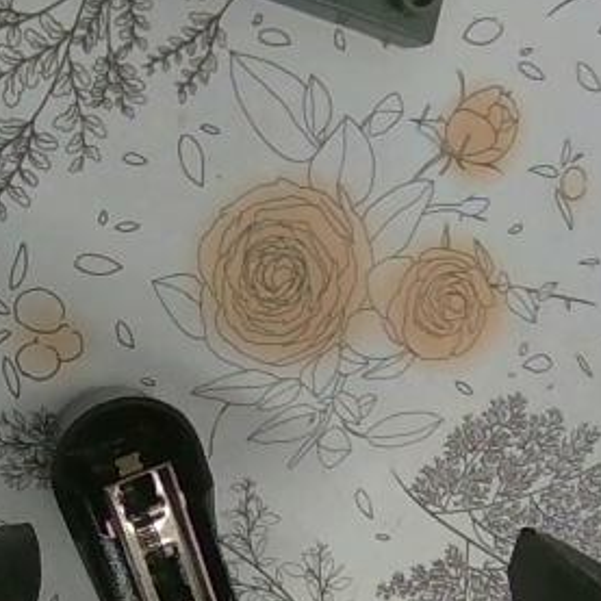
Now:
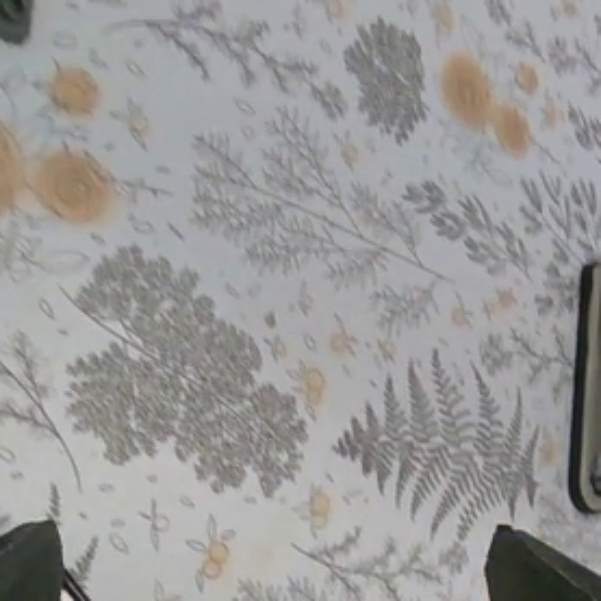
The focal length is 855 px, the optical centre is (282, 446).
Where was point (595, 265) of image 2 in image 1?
out of view
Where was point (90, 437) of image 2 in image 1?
out of view
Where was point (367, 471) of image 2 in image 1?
out of view
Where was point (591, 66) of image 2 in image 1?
out of view
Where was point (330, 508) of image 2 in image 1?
out of view
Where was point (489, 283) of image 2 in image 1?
out of view
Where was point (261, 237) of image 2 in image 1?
out of view
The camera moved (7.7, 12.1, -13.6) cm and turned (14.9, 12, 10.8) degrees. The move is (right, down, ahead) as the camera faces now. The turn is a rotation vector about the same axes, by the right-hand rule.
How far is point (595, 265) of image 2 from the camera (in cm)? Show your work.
In image 1: out of view, so can't triangulate
Estimated depth ≈ 53.1 cm
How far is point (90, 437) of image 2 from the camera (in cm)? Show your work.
In image 1: out of view, so can't triangulate
Estimated depth ≈ 34.3 cm
